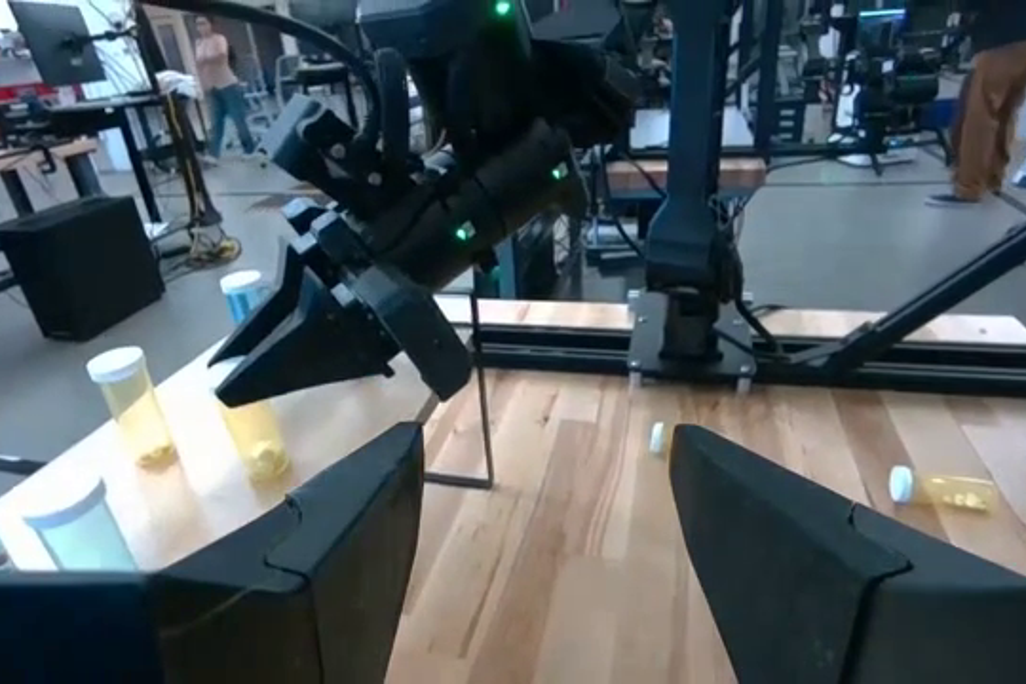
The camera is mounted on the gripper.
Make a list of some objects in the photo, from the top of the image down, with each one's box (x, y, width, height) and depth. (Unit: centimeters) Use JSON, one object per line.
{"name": "computer monitor", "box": [10, 0, 96, 87], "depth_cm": 328.1}
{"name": "clear blue bottle", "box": [220, 270, 48, 55], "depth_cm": 41.1}
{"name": "clear blue bottle", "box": [19, 473, 118, 99], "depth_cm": 21.8}

